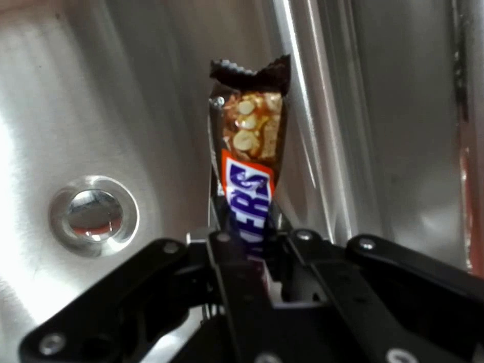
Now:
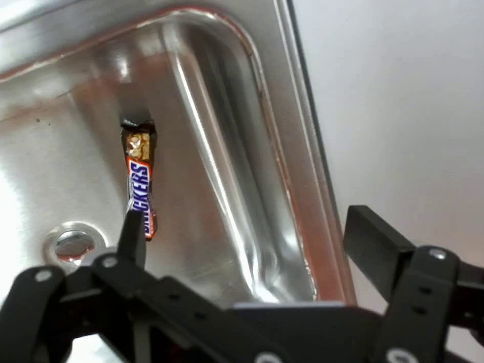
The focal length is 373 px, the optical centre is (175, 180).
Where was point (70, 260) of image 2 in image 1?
[87, 234]
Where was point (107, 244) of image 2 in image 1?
[139, 215]
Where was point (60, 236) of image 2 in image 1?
[75, 197]
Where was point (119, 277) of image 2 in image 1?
on the gripper
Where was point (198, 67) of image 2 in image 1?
out of view
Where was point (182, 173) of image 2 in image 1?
hidden
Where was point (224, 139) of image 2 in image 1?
[327, 56]
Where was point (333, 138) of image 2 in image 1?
out of view
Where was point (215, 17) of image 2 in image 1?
out of view
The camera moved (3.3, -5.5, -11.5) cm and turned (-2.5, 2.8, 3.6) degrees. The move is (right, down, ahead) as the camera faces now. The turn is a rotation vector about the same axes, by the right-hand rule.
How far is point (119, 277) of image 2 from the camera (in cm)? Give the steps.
Same point in image 1: it moves with the camera, so can't triangulate
Estimated depth ≈ 10.5 cm
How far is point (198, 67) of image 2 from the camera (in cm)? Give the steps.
Same point in image 1: out of view, so can't triangulate
Estimated depth ≈ 32.5 cm
